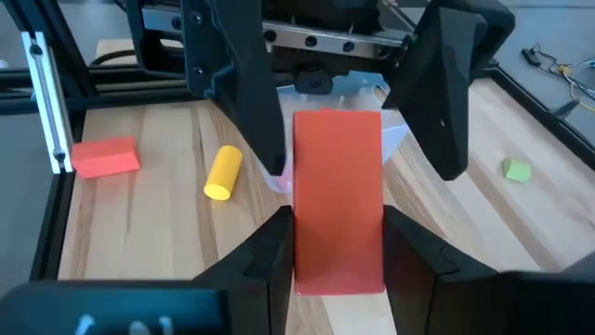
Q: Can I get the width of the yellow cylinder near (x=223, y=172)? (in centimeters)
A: ~3.1 cm
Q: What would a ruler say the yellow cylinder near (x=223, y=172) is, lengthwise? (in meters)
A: ~0.070 m
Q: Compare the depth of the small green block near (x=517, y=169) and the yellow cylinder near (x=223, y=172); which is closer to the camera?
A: The yellow cylinder
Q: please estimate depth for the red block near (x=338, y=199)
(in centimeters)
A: ~9.9 cm
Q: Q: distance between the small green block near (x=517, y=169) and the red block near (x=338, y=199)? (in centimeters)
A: ~45.4 cm
